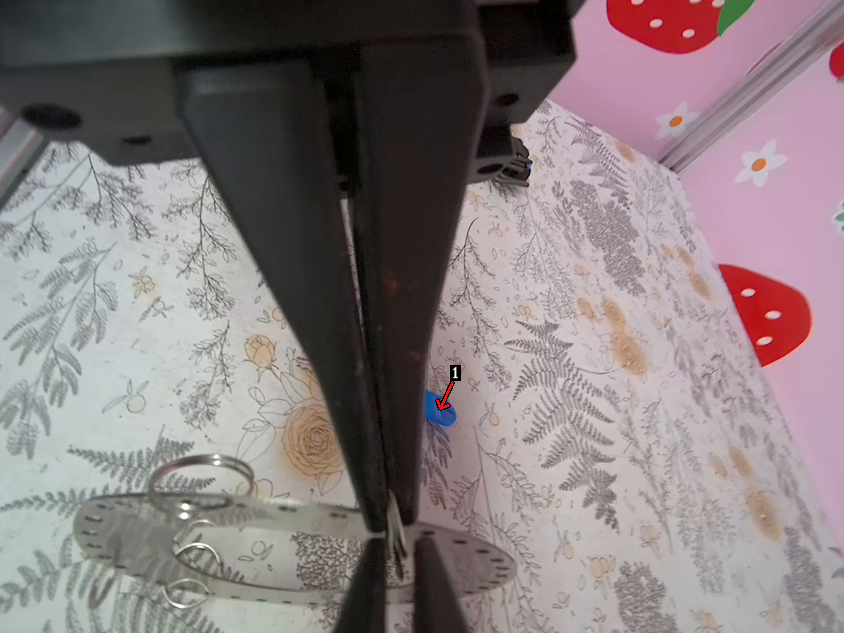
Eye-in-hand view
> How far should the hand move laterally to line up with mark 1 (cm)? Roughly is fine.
Right: 3 centimeters
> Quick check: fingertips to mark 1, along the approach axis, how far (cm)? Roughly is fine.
16 centimeters
